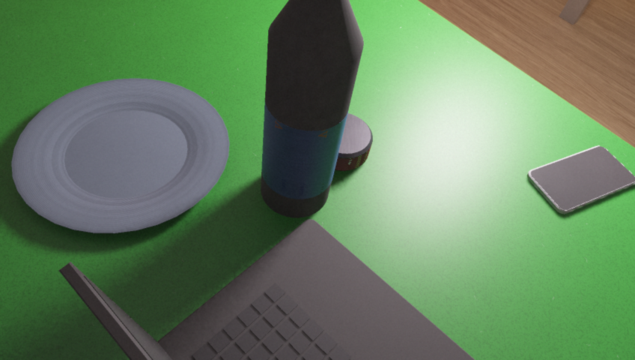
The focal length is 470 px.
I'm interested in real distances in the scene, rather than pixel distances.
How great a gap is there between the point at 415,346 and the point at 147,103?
0.473 meters

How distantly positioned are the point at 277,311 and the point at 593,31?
264.1 centimetres

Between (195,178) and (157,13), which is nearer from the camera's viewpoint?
(195,178)

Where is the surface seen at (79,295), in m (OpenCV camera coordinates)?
(-0.141, 0.068, 0.282)

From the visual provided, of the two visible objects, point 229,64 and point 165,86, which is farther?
point 229,64

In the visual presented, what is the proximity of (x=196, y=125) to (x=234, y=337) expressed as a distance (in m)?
0.300

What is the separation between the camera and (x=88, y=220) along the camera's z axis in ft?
1.757

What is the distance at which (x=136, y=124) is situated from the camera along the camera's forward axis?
643mm

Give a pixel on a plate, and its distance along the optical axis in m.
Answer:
(120, 155), 0.608 m

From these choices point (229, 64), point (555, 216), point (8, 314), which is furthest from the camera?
point (229, 64)

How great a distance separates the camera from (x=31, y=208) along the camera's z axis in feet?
1.752

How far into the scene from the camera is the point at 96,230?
0.527 metres

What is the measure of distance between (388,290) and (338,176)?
0.174 m

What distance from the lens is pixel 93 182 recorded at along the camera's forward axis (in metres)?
0.578

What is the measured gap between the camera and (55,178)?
0.569 metres

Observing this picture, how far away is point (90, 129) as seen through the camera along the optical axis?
2.061 ft

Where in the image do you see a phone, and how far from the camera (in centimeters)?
[580, 179], 67.6 centimeters

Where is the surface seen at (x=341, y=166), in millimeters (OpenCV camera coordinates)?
(31, -17, 630)

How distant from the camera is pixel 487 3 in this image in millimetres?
2528
